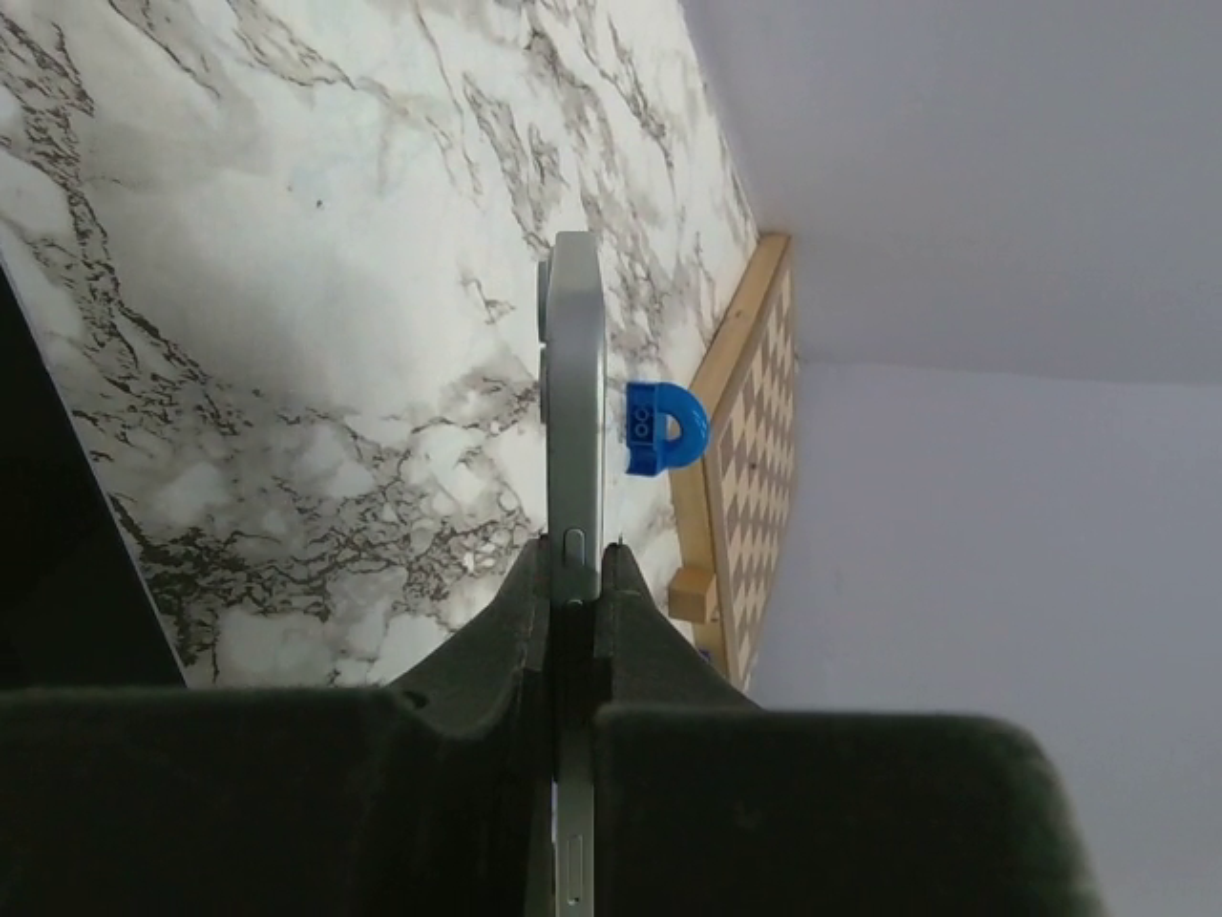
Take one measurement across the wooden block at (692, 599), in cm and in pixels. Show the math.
Physical size ≈ 3.5 cm
Endpoints: (692, 568), (692, 621)
Apparent size = 621 − 568 = 53 px
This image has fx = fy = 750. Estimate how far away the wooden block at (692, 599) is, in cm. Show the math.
Distance = focal length × physical size ÷ apparent size = 750 × 3.5 ÷ 53 = 49.5 cm
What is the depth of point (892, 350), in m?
0.849
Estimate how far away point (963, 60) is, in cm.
41.3
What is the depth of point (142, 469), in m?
0.143
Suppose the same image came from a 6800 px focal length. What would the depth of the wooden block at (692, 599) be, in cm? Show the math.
Distance = focal length × physical size ÷ apparent size = 6800 × 3.5 ÷ 53 = 449.1 cm
